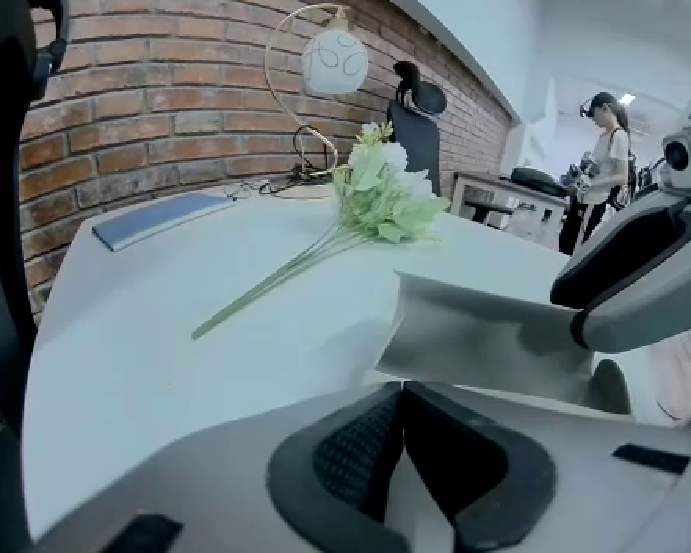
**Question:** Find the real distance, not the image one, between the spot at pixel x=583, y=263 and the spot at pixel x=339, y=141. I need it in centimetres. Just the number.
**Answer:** 85.6

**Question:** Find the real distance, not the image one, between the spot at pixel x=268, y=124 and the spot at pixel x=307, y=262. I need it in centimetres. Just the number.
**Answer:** 58.4

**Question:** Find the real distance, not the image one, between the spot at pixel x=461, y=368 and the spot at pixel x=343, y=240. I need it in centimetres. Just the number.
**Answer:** 20.8

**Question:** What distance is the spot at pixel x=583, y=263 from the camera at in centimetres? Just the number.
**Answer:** 10.8

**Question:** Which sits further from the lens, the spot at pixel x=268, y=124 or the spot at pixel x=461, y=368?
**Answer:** spot at pixel x=268, y=124

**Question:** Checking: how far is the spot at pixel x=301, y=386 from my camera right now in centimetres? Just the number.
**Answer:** 12.9

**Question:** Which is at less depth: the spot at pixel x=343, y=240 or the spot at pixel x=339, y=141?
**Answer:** spot at pixel x=343, y=240

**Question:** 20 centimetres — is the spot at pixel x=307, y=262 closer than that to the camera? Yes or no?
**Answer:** no

